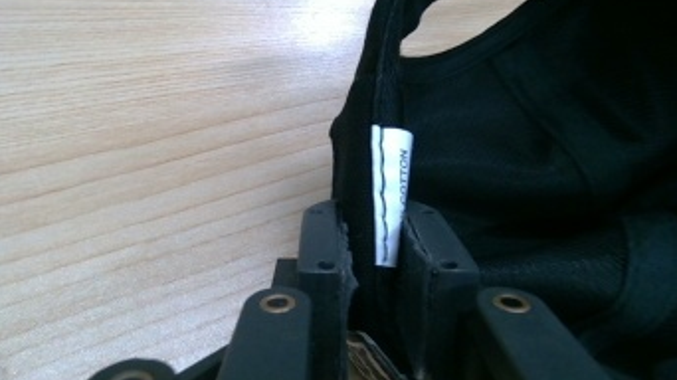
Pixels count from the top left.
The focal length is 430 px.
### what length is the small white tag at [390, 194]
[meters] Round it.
0.03 m.

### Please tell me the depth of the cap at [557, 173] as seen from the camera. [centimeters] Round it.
13 cm.

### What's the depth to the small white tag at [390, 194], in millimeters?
90 mm.

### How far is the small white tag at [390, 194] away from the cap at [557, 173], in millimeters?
68 mm.

